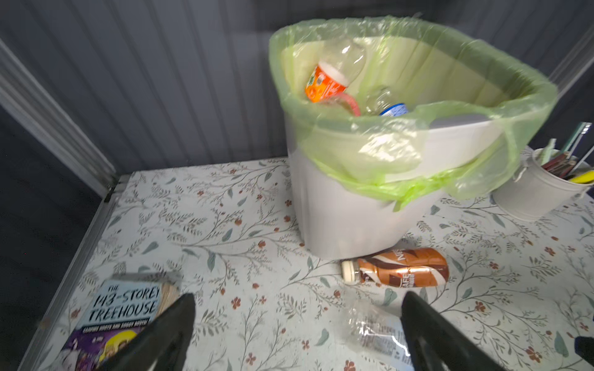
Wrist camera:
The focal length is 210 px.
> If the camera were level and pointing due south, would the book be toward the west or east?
east
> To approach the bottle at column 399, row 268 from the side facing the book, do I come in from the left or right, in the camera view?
left
